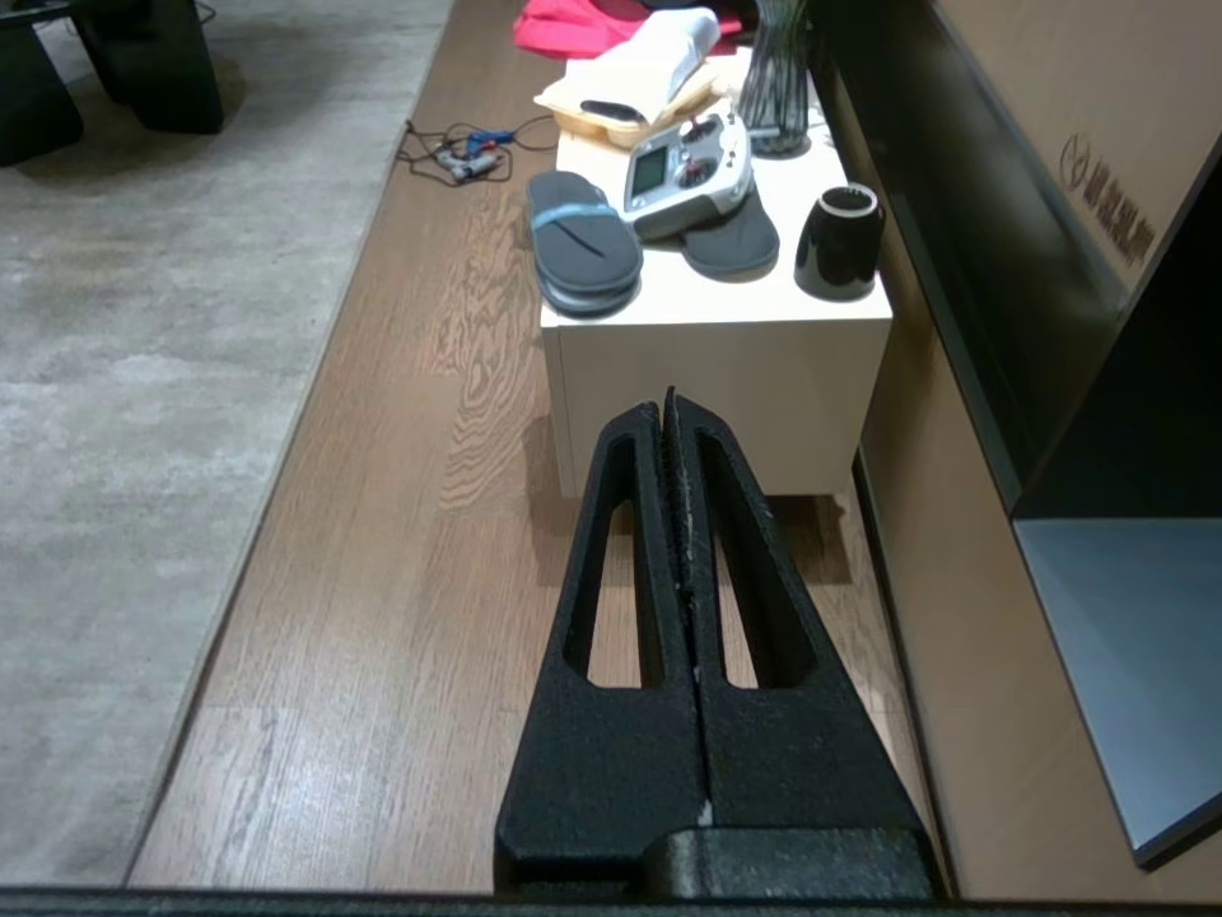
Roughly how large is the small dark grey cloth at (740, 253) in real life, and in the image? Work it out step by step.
Real size ≈ 8.1 cm
Endpoints: (718, 219), (755, 276)
Size in pixels = sqrt((755 - 718)^2 + (276 - 219)^2) = 68 px
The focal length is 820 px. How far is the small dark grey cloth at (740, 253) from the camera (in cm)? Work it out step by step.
Distance = focal length * real size / size in pixels = 820 * 8.1 / 68 = 97.7 cm
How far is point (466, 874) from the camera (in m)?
0.894
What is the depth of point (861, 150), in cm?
113.9
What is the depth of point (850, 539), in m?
1.173
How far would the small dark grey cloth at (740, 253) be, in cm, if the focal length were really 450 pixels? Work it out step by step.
Distance = focal length * real size / size in pixels = 450 * 8.1 / 68 = 53.6 cm
